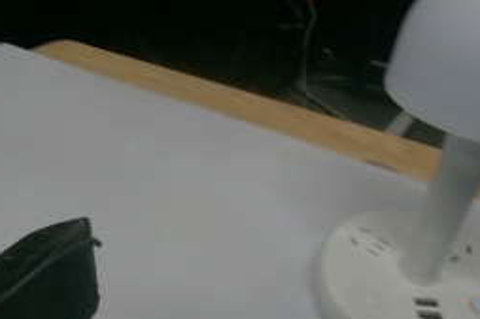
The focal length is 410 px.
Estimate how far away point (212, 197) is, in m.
0.340
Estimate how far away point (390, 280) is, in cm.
24.1
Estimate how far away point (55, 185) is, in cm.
34.6
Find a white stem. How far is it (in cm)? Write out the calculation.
Location: (469, 157)
Endpoints: (423, 204), (462, 218)
Size in the image = sqrt((462 - 423)^2 + (218 - 204)^2) = 41 px
Real size: about 2.0 cm
Depth = focal length * real size / size in the image = 410 * 2.0 / 41 = 20.0 cm
